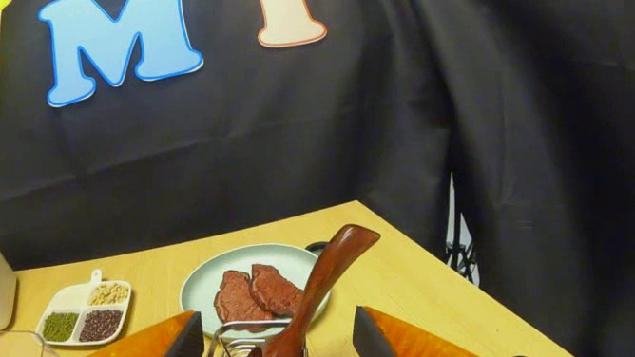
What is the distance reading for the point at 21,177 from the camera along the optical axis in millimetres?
415

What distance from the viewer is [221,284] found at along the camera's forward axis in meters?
0.37

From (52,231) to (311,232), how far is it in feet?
1.83

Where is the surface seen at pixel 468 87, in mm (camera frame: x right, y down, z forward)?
(347, -231, 608)

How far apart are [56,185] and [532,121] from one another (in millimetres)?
1014

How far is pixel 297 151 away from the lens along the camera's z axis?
0.65m

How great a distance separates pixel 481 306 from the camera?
11.60 inches

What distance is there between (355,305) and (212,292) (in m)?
0.19

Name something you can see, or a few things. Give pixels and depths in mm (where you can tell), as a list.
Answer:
- brown wooden spoon (313, 295)
- pale green plate (226, 263): 424 mm
- wooden table (388, 277): 377 mm
- white divided dish (83, 313): 293 mm

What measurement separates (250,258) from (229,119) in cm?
32.8

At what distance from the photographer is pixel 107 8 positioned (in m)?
0.43

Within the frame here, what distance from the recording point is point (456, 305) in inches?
12.01

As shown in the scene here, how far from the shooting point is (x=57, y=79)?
16.53 inches

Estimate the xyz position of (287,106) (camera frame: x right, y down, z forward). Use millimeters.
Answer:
(-60, -172, 630)

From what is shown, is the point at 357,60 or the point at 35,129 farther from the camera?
the point at 357,60

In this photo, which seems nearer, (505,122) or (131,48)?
(131,48)

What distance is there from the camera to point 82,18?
0.41 m

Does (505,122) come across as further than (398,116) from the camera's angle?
No
